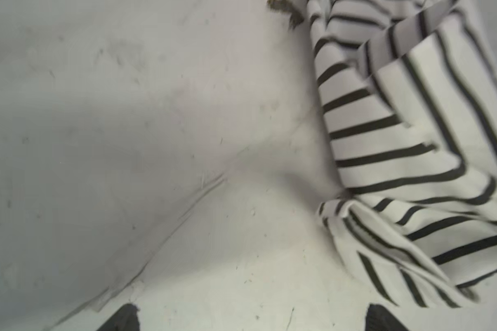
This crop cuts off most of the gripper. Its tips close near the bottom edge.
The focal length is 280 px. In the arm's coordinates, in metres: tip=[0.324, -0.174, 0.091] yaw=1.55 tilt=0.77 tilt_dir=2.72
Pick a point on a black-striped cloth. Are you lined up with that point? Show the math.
Black-striped cloth: pixel (446, 210)
Where the gripper would land if lowered straight down: (209, 287)
Offset right in the picture ≈ 0.131 m
Offset up in the picture ≈ 0.040 m
Picture right, in the arm's axes = (cos(yaw), sin(yaw)) = (cos(1.55), sin(1.55)) = (0.021, 1.000)
Picture up, in the arm's axes = (-sin(yaw), cos(yaw)) = (-1.000, 0.021)
Move = offset right * picture right + offset up * picture up = 0.131 * (0.021, 1.000) + 0.040 * (-1.000, 0.021) = (-0.037, 0.132) m
New position = tip + move = (0.324, -0.174) + (-0.037, 0.132) = (0.287, -0.042) m
Distance to move = sqrt((-0.037)^2 + 0.132^2) = 0.137 m
Lined up (within 0.02 m)? 0.137 >= 0.02, so no
